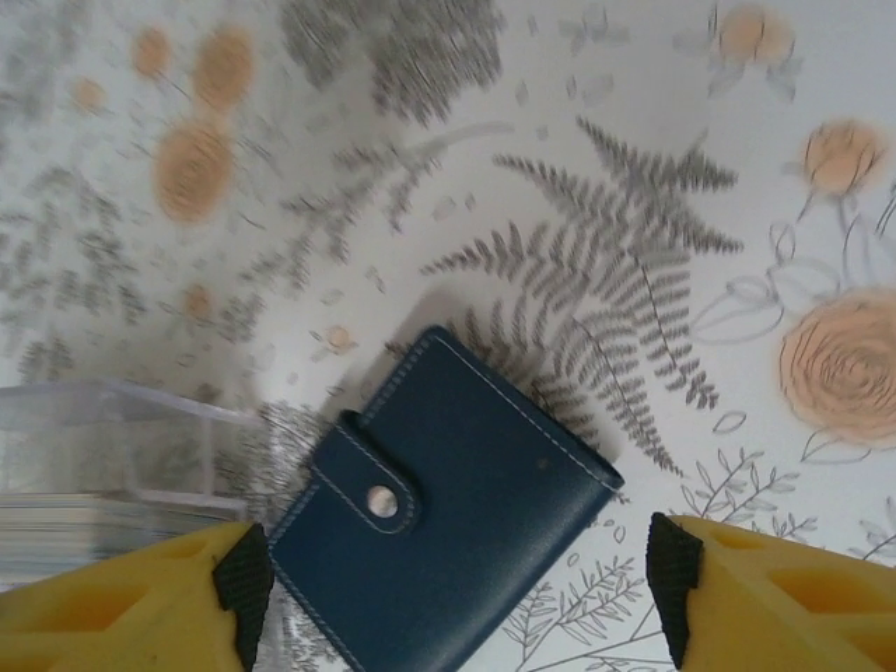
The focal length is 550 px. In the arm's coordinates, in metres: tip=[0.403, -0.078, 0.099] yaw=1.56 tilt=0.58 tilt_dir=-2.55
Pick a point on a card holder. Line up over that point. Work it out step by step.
Card holder: pixel (448, 504)
Going straight down, the gripper lands at: (538, 464)
Error right in the image ≈ -0.028 m
Error up in the image ≈ -0.013 m
Image right, in the arm's axes = (cos(yaw), sin(yaw)) = (cos(1.56), sin(1.56)) = (0.011, 1.000)
Image up, in the arm's axes = (-sin(yaw), cos(yaw)) = (-1.000, 0.011)
Move = error right × image right + error up × image up = -0.028 × (0.011, 1.000) + (-0.013) × (-1.000, 0.011) = (0.013, -0.028) m
Goal = tip + move = (0.403, -0.078) + (0.013, -0.028) = (0.416, -0.106) m
Distance to move = √(0.013² + (-0.028)²) = 0.031 m
Lined up already (within 0.02 m)? 0.031 ≥ 0.02, so no
